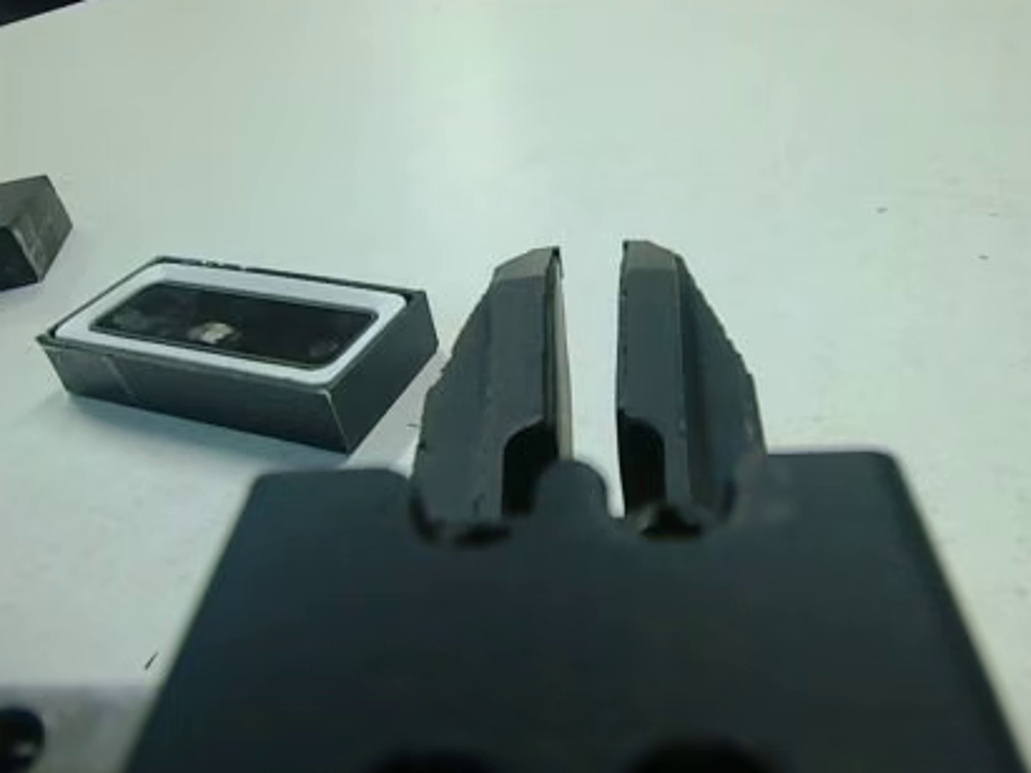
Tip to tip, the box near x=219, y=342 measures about 11.0 cm.
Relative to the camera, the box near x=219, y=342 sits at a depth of 21.2 cm.
